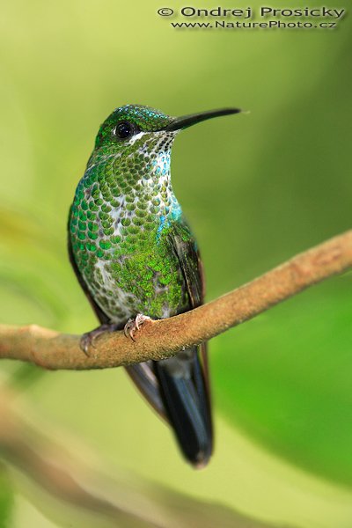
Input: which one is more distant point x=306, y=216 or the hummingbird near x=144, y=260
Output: Point x=306, y=216.
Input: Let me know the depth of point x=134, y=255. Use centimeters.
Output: 25.9 cm.
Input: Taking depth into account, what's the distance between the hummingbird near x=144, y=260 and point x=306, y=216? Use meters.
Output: 0.102 m.
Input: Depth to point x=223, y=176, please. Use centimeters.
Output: 34.9 cm.
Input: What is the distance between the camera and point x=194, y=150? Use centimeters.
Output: 35.5 cm.
